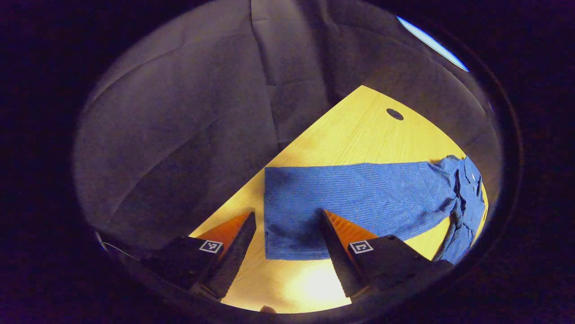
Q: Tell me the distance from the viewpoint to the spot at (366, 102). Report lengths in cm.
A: 29.7
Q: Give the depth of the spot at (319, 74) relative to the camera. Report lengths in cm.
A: 42.7
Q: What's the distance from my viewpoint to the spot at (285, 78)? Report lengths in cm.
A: 43.7
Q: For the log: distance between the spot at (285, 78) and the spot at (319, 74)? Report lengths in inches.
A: 5.2
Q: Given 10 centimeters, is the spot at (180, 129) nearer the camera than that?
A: no
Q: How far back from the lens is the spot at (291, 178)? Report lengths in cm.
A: 18.1
